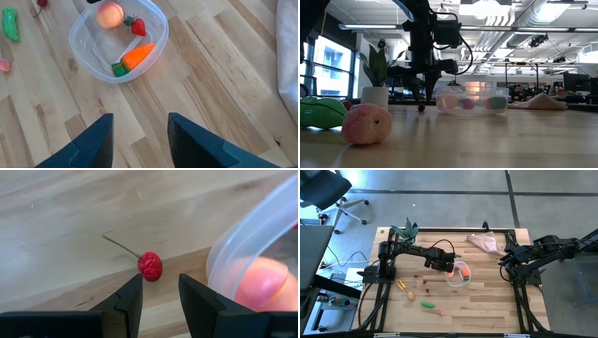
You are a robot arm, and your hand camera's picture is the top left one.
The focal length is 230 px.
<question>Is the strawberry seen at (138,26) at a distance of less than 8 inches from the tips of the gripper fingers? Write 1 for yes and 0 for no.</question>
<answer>0</answer>
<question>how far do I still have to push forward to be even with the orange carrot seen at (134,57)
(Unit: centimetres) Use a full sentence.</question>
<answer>The forward distance from the fingertips along the gripper's pointing direction to the orange carrot seen at (134,57) is 30.7 centimetres.</answer>
